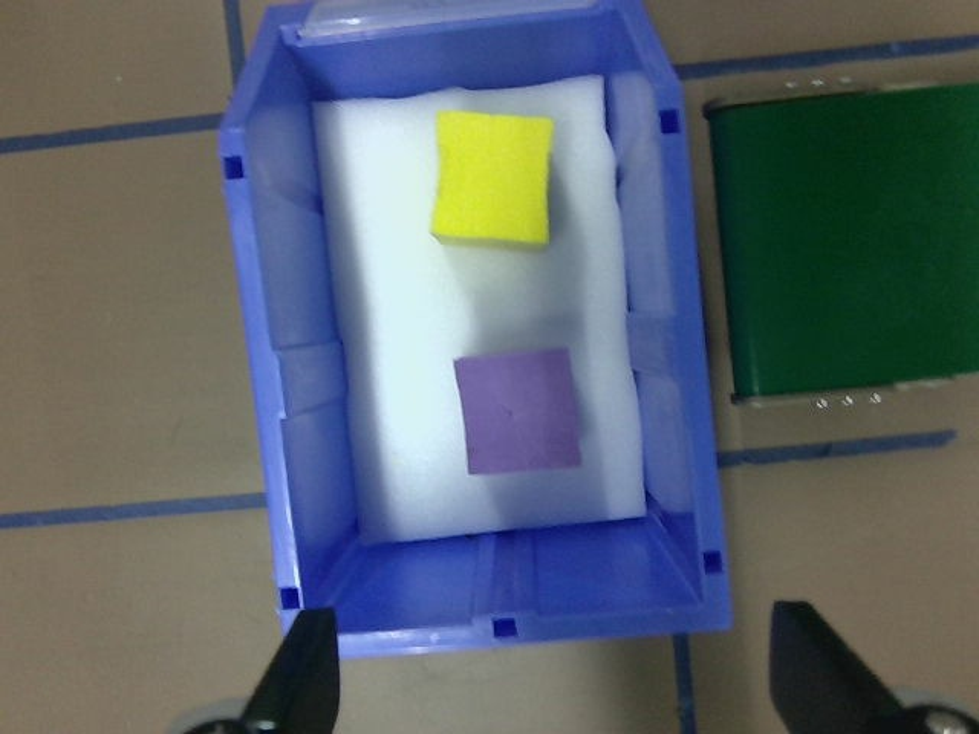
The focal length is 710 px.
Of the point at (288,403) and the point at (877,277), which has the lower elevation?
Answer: point at (877,277)
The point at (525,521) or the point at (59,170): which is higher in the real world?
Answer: point at (525,521)
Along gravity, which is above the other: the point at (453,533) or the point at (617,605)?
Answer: point at (617,605)
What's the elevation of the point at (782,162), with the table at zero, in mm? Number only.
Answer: 70
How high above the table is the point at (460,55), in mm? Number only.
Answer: 52
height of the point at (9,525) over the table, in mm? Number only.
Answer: 0
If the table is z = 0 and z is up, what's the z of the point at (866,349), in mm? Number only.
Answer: 71
